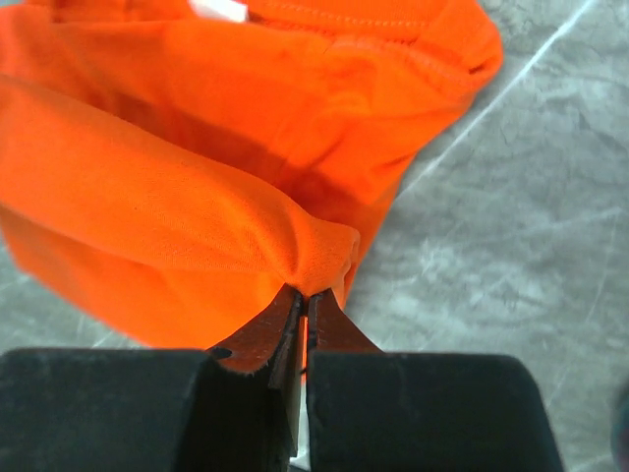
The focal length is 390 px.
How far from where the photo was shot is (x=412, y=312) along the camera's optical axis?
0.232 meters

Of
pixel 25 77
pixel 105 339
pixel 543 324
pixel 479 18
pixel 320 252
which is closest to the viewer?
pixel 320 252

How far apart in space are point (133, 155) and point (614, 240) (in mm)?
227

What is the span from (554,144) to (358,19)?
0.358 feet

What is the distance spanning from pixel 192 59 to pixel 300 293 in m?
0.129

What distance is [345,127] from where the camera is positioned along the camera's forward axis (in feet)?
0.586

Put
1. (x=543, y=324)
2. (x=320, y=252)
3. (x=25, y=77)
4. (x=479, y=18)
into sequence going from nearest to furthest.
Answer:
(x=320, y=252), (x=479, y=18), (x=25, y=77), (x=543, y=324)

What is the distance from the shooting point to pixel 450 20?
159 mm

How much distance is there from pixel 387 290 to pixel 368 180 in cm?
7.4

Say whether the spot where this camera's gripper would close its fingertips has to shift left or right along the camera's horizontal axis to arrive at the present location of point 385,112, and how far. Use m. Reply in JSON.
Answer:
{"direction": "right", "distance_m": 0.033}

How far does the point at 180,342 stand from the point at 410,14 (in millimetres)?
207

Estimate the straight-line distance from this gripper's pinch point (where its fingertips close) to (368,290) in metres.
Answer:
0.090

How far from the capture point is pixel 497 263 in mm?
211

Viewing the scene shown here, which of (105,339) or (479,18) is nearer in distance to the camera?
(479,18)

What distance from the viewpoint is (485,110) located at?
182 millimetres

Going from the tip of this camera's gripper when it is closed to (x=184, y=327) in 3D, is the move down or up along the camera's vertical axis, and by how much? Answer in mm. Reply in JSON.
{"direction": "down", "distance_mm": 35}

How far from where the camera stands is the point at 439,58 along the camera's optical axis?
16.0cm

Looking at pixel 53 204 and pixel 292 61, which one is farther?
pixel 292 61

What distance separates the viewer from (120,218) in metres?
0.143

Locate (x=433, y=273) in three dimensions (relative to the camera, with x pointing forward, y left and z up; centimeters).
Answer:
(22.0, -6.4, -2.3)

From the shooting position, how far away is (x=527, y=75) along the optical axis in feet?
0.569

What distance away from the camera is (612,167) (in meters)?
0.183

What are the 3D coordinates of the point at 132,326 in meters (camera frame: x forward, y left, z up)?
(0.230, 0.114, -0.056)

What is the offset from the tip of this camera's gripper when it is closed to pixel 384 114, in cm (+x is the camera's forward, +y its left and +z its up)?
(2.0, -3.3, 7.1)

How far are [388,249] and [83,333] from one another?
0.239 meters

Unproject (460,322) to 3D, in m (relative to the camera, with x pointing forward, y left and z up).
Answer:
(0.229, -0.082, -0.052)

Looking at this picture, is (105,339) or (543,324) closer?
(543,324)
